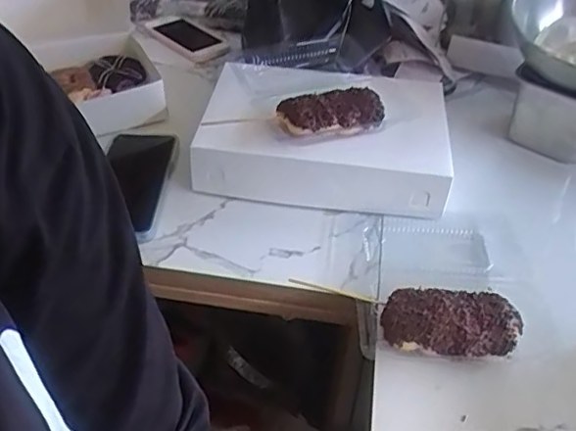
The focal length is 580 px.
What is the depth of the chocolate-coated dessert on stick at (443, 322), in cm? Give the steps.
Edge pixels: (379, 317), (523, 327)
Physical span ~ 12.3 cm
Span in pixels = sqrt((523 - 379)**2 + (327 - 317)**2) = 144 px
Distance from the camera = focal length * physical span / span in pixels = 580 * 12.3 / 144 = 49.5 cm
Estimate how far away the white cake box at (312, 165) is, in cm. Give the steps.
Edge pixels: (191, 141), (453, 165)
Physical span ~ 29.8 cm
Span in pixels = sqrt((453 - 191)**2 + (165 - 141)**2) = 263 px
Distance from the camera = focal length * physical span / span in pixels = 580 * 29.8 / 263 = 65.7 cm
